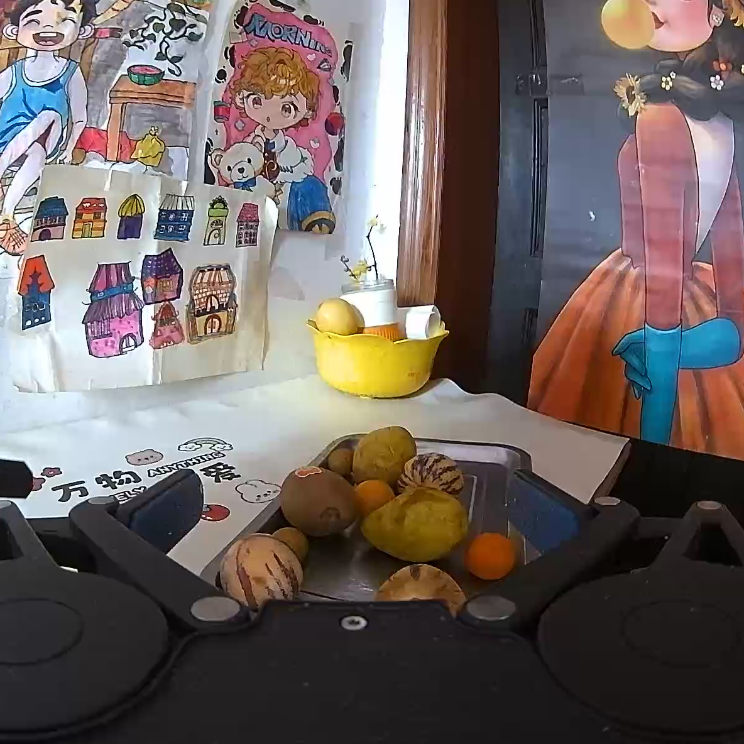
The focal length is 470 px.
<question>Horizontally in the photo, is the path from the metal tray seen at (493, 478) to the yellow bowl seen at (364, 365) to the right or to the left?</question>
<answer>Left</answer>
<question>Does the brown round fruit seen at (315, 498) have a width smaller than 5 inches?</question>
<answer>Yes</answer>
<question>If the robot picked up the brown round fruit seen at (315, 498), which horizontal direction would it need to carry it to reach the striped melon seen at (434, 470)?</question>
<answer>Right</answer>
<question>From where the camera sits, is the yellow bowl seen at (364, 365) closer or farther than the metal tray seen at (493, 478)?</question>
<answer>Farther</answer>
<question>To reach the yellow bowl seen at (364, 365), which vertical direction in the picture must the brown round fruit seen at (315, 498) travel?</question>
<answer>Up</answer>
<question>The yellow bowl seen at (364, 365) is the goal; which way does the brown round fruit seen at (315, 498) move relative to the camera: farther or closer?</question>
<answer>Farther</answer>
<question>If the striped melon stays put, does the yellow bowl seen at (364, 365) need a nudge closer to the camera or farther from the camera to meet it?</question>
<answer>Closer</answer>
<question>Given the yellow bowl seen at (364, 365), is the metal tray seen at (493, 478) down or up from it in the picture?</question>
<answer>Down</answer>
